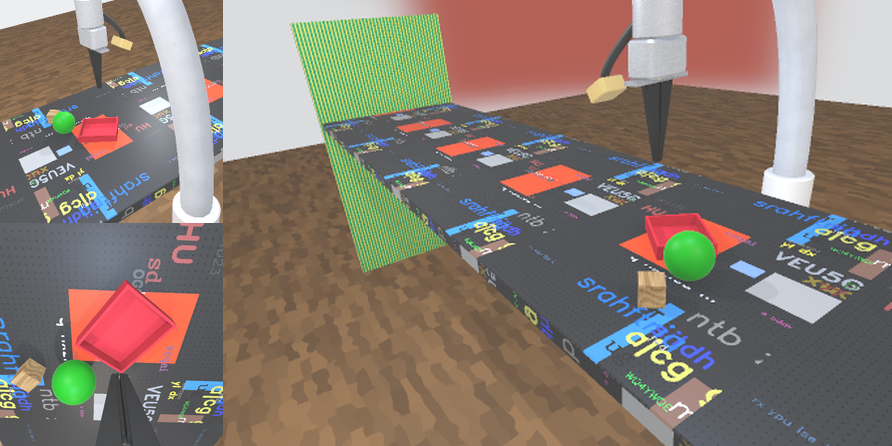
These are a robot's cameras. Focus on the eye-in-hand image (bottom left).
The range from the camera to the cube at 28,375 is 24.4 cm.
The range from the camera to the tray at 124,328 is 24.4 cm.
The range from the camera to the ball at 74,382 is 22.1 cm.
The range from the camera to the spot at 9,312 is 22.4 cm.
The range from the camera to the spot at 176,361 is 28.5 cm.
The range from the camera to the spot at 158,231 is 18.5 cm.
